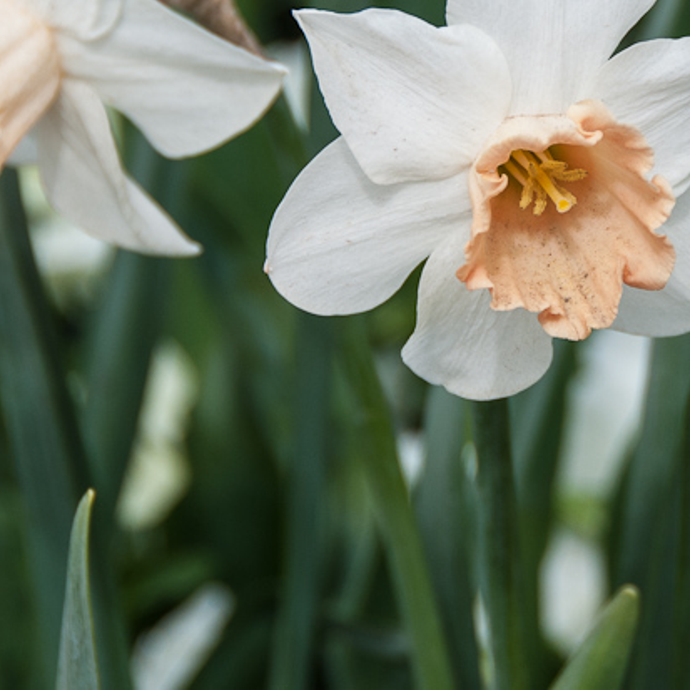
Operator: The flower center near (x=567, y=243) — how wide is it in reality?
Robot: 35 millimeters
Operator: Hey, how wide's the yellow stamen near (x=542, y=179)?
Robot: 9 millimeters
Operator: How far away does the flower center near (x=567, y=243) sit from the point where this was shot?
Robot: 283 millimeters
